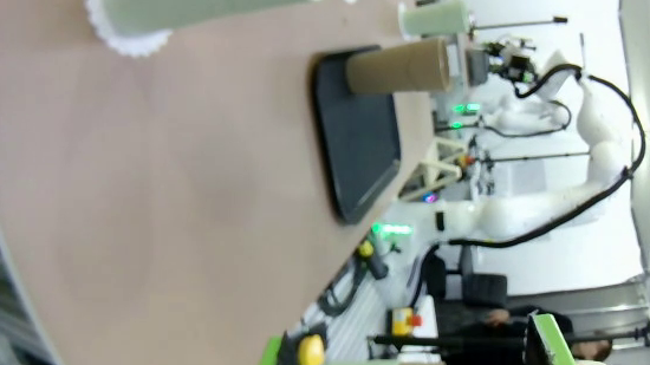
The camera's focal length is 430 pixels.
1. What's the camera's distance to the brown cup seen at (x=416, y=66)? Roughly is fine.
Somewhere near 56 cm.
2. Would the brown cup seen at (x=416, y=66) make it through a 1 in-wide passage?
No.
